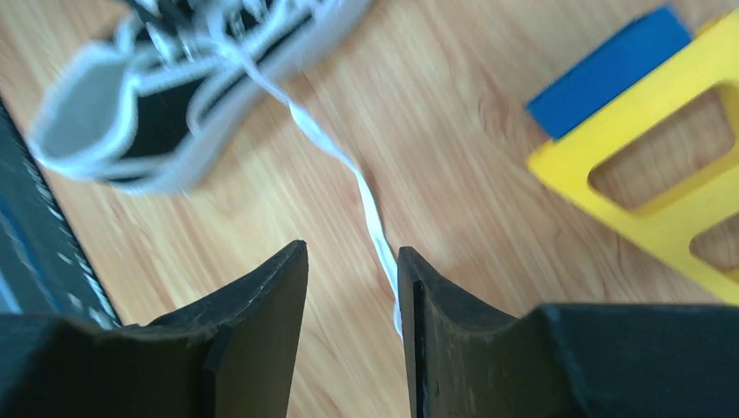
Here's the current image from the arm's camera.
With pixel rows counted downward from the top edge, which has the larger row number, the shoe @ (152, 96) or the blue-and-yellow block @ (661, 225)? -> the blue-and-yellow block
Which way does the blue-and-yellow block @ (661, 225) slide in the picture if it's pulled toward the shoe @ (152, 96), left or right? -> left
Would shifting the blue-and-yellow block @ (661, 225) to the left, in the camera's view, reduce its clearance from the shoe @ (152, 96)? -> yes
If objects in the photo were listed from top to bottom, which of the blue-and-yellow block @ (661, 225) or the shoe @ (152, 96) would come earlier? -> the shoe
